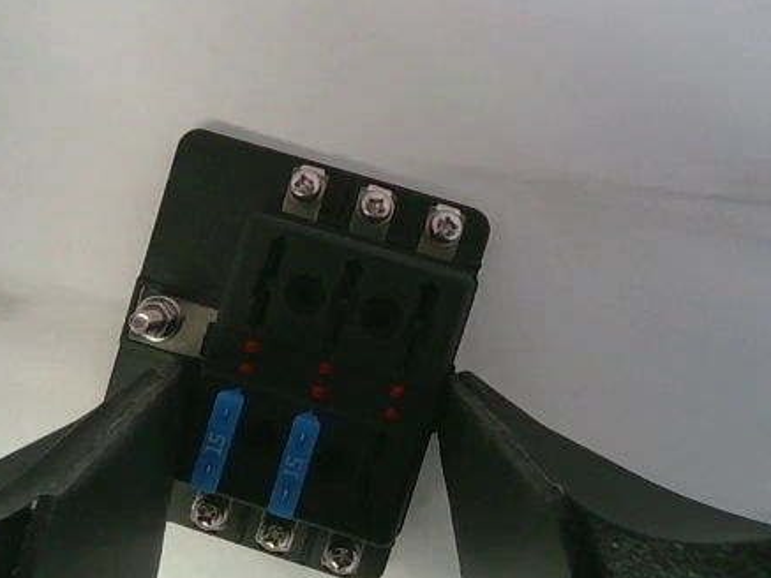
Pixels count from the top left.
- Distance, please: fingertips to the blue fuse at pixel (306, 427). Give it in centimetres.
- about 2.3 centimetres
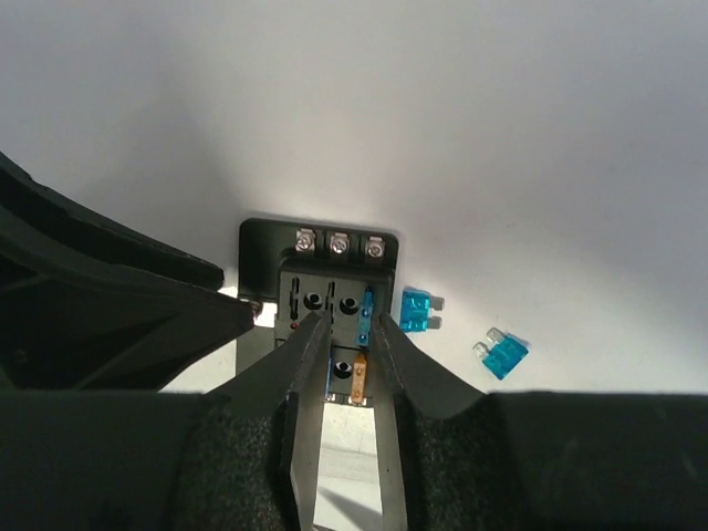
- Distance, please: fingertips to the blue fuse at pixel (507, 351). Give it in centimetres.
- about 8.7 centimetres
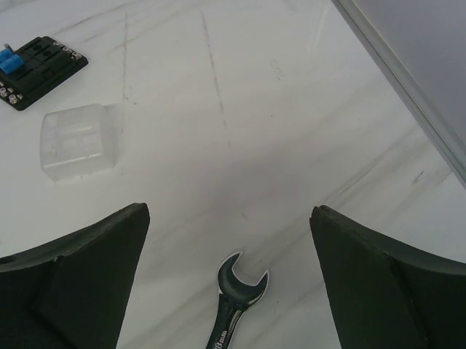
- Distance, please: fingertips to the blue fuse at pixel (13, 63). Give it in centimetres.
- about 26.0 centimetres
